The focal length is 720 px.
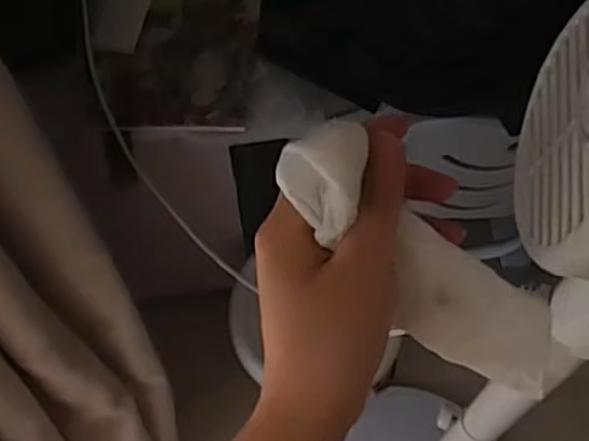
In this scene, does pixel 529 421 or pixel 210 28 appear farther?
pixel 529 421

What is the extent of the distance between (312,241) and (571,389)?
111.4 cm

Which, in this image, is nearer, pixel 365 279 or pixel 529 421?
pixel 365 279

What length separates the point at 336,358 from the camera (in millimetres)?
261

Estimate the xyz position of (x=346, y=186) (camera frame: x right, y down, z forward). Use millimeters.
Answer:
(19, -12, 257)

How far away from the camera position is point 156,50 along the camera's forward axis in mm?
796

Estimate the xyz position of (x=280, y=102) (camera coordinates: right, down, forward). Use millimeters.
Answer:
(-15, -127, 774)

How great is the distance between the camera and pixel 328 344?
0.261m

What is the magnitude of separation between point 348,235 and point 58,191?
447 millimetres

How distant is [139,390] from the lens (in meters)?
0.911

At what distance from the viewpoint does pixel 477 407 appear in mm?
656

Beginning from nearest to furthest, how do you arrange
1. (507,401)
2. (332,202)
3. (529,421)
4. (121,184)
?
(332,202)
(507,401)
(121,184)
(529,421)

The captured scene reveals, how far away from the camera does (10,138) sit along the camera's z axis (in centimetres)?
57.2

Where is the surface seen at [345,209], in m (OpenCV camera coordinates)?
(0.018, -0.004, 0.258)

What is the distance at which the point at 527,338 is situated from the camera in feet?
0.924

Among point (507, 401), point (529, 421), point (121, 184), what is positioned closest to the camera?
point (507, 401)

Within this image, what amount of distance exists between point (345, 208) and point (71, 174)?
0.587 meters

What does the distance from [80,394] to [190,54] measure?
0.395 meters

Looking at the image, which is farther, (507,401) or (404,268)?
(507,401)

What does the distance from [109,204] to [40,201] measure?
166 mm

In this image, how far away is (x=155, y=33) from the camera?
80.2 centimetres

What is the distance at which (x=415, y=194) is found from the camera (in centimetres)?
28.4

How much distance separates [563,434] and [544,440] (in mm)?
36
